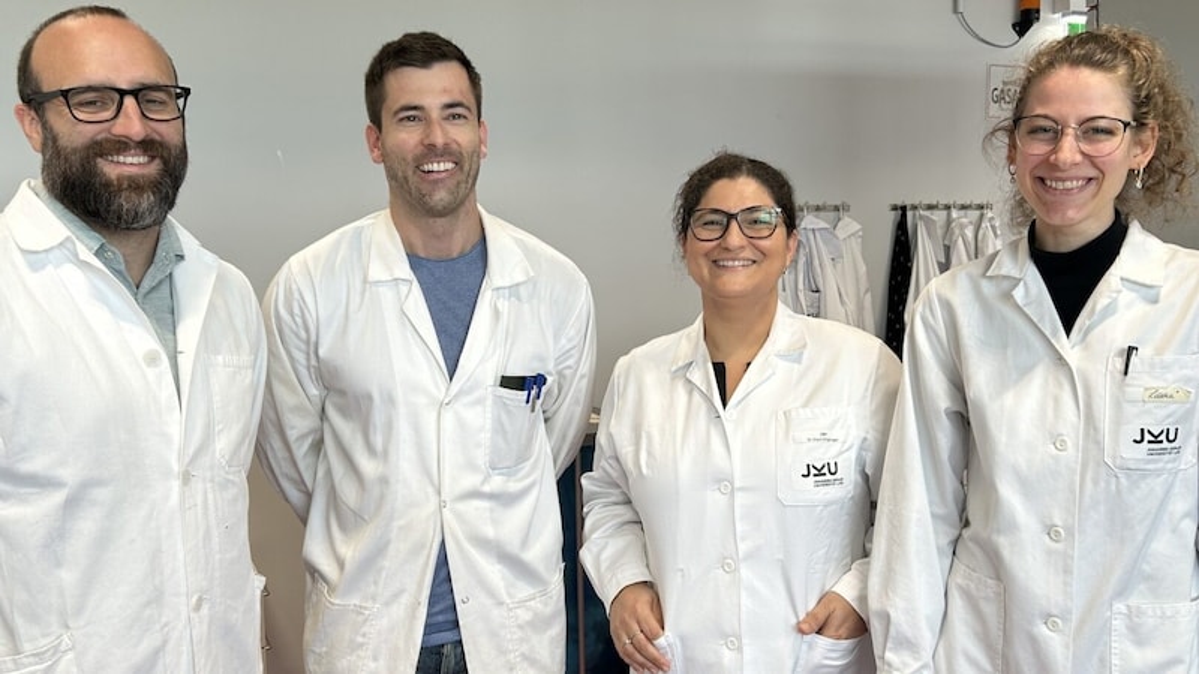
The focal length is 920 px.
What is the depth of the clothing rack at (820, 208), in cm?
388.5
